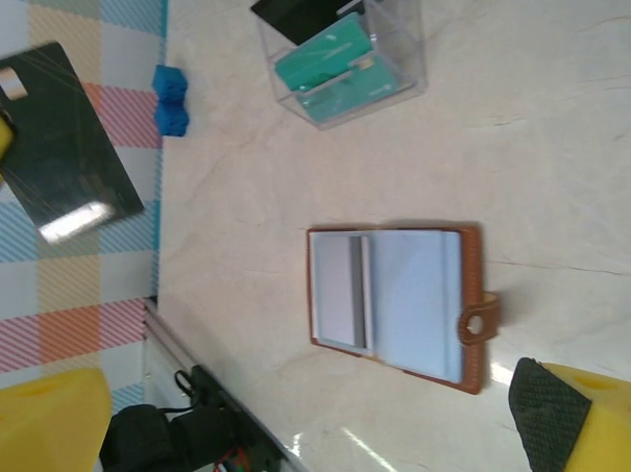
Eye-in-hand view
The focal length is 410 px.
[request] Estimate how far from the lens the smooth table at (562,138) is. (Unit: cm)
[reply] ~21.3 cm
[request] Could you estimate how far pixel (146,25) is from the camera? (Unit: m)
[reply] ~0.613 m
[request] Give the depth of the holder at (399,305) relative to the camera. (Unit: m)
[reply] ~0.286 m
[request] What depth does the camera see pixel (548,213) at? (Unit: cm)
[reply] ~22.1 cm
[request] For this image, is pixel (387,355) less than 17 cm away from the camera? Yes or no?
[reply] no
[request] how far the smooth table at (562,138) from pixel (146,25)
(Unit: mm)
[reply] ~619 mm
